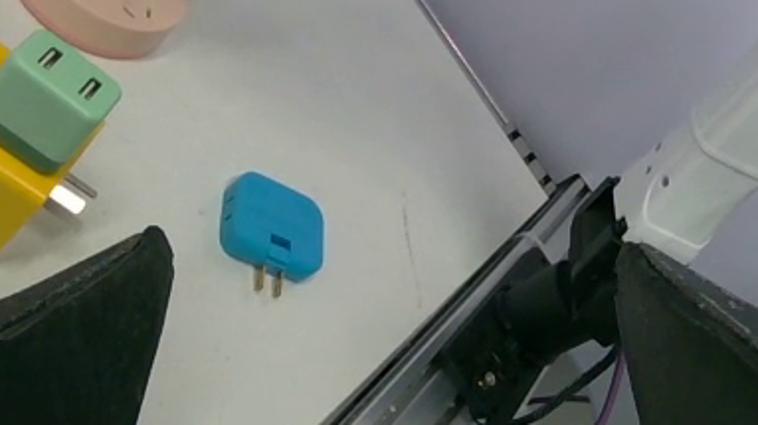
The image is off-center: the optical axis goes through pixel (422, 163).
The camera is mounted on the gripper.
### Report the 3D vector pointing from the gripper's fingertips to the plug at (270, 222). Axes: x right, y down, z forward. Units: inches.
(-3.3, 0.7, 12.2)

